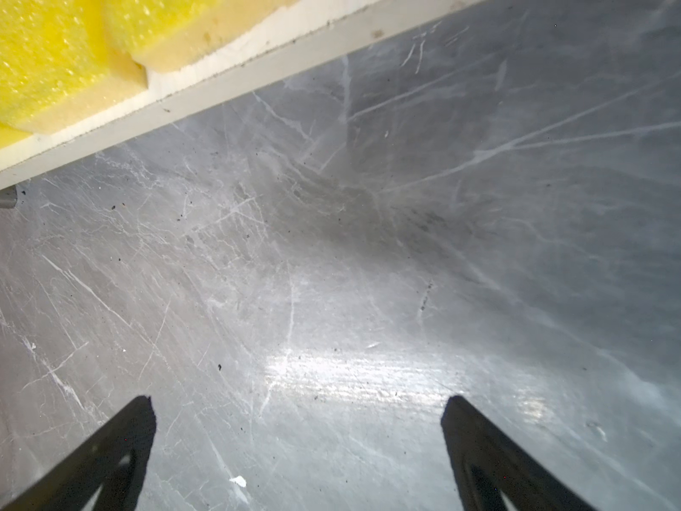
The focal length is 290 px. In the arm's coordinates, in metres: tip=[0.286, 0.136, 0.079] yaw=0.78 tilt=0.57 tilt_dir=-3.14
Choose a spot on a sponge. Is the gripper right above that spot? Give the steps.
Sponge: pixel (54, 73)
Going straight down, the gripper lands at: (350, 337)
Error right in the image ≈ -0.084 m
Error up in the image ≈ 0.107 m
Image right, in the arm's axes = (cos(yaw), sin(yaw)) = (cos(0.78), sin(0.78)) = (0.711, 0.703)
Image up, in the arm's axes = (-sin(yaw), cos(yaw)) = (-0.703, 0.711)
Move = error right × image right + error up × image up = -0.084 × (0.711, 0.703) + 0.107 × (-0.703, 0.711) = (-0.135, 0.017) m
Target = tip + move = (0.286, 0.136) + (-0.135, 0.017) = (0.151, 0.153) m
Length of the move = √((-0.135)² + 0.017²) = 0.136 m
Lined up (within 0.02 m)? 0.136 ≥ 0.02, so no
